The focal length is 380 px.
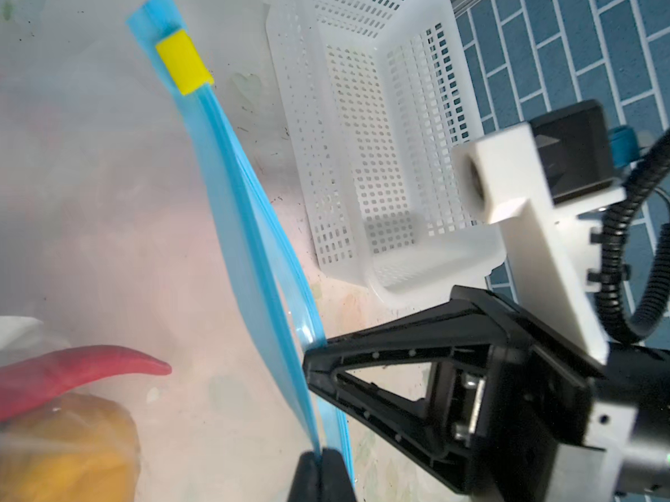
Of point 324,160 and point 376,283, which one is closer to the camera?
point 376,283

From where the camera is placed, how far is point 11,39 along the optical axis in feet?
0.858

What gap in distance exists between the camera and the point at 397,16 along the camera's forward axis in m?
0.494

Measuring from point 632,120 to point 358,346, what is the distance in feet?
1.951

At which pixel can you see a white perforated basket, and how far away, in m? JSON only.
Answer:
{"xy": [376, 83], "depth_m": 0.527}

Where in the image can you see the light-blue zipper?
(242, 183)

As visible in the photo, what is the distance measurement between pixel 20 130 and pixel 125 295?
0.131 metres

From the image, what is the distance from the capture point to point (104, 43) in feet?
0.994

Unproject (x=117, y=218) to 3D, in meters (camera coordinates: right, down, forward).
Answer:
(-0.171, -0.024, 0.289)

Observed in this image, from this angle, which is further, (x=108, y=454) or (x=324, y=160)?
(x=324, y=160)

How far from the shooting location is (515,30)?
24.69 inches

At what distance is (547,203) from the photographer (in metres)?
0.125

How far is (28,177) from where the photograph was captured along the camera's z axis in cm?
25.5

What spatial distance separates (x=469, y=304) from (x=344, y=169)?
0.572 feet

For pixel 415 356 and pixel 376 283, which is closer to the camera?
pixel 415 356

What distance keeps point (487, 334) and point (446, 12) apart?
18.16 inches

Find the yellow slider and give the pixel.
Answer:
(182, 59)

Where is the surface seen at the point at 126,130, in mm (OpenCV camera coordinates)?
(-173, -93, 304)

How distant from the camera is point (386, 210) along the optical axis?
0.498 m

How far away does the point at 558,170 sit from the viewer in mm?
126
